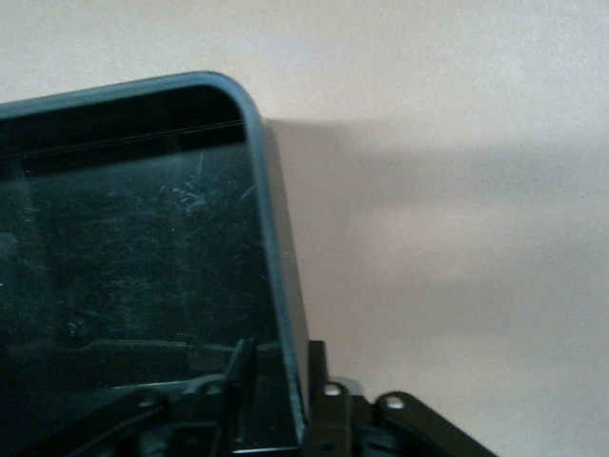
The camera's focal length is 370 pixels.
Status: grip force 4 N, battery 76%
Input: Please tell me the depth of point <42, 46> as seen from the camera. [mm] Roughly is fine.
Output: roughly 191 millimeters
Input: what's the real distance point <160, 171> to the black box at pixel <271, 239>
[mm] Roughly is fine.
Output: roughly 123 millimeters
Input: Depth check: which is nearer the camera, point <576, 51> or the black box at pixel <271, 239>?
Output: the black box at pixel <271, 239>
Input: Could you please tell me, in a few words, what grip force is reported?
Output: It is 4 N.
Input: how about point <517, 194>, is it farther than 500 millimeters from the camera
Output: no
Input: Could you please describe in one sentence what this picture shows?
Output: The picture shows part of a black, scuffed, open container with a rounded corner on a plain pale surface, with dark gripper parts at the bottom edge.
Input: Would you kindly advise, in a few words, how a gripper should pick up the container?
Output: Grip a side wall firmly, please.
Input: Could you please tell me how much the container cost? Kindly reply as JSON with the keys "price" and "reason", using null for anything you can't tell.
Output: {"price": null, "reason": "Sorry, the price can't be told from the photo."}
